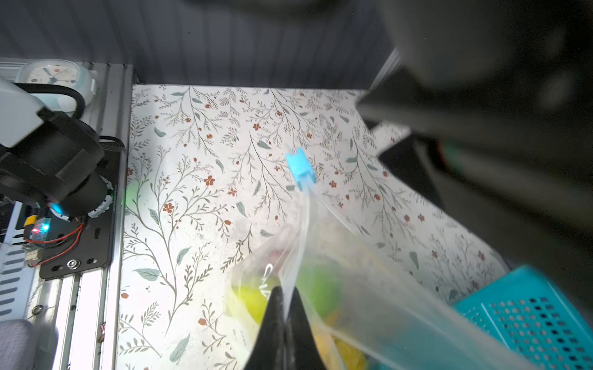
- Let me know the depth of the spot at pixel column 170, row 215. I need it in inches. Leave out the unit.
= 13.2
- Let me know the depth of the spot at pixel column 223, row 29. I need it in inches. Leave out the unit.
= 18.1
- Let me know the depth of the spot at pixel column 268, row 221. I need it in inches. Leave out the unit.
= 14.6
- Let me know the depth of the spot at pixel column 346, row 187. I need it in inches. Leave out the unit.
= 17.8
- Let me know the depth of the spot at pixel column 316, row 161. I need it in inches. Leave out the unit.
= 18.3
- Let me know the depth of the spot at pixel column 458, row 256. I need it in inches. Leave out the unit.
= 17.2
